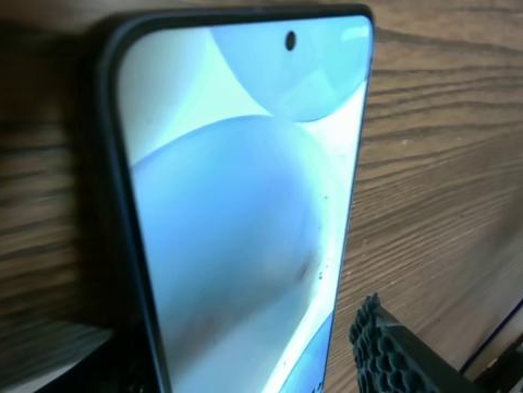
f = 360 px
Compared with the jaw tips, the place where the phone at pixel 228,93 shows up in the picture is higher.
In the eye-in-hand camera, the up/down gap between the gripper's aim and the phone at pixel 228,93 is 6 cm up.
